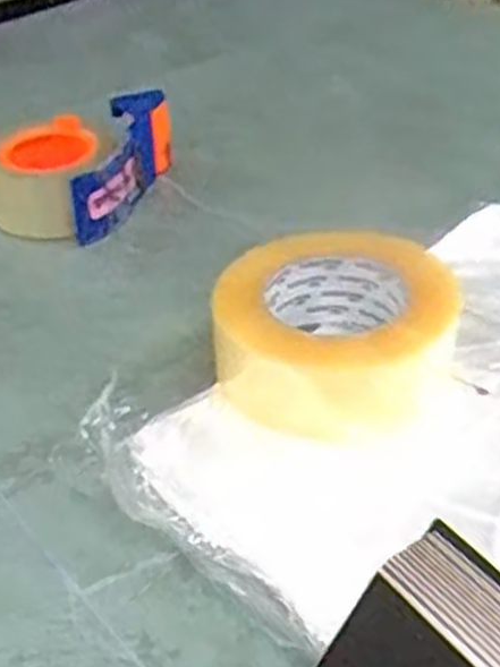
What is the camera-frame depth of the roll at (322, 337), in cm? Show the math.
Edges: (210, 305), (463, 305)
Actual size across the line of sight ≈ 14.2 cm
Size in pixels = 463 - 210 = 253 px
Focal length ≈ 910 px
Distance = focal length × actual size / size in pixels = 910 × 14.2 / 253 = 51.1 cm
